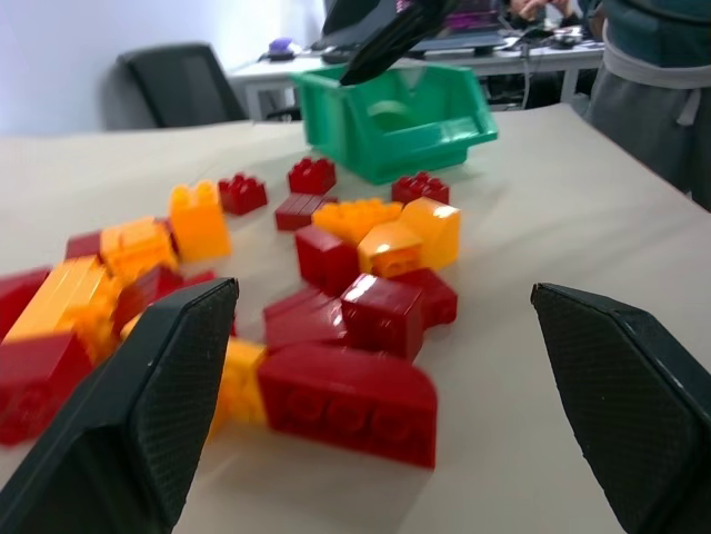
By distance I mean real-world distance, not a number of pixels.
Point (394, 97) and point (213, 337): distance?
48.8 centimetres

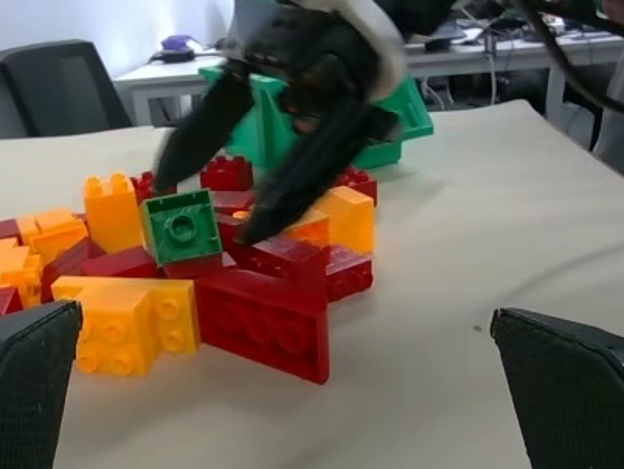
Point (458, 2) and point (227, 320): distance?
17.1 centimetres

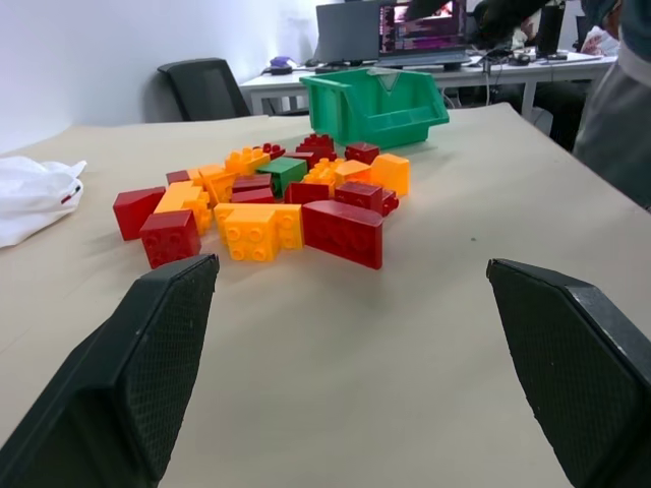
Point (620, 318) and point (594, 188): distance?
37.6 centimetres

